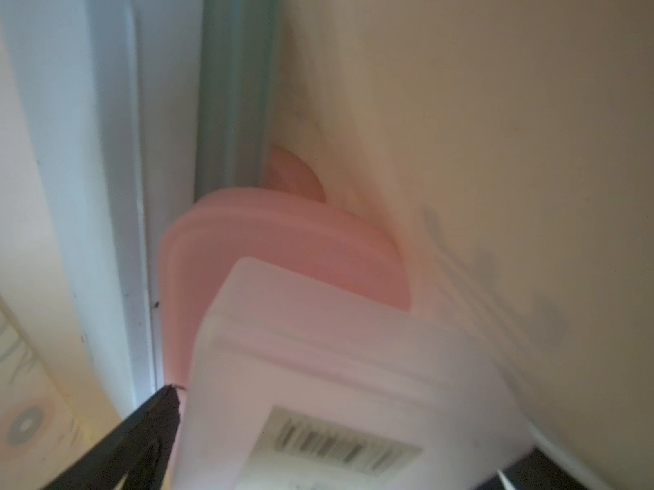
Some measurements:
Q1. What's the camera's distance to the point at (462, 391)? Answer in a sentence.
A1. From the lens, the point at (462, 391) is about 0.07 m away.

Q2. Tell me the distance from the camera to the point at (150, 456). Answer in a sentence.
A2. The estimated depth of the point at (150, 456) from the camera is 0.08 m.

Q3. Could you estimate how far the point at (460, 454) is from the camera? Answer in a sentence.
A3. From where the picture was taken, the point at (460, 454) is about 0.07 m away.

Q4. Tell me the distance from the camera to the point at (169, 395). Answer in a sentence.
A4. Relative to the camera, the point at (169, 395) sits at a depth of 0.09 m.

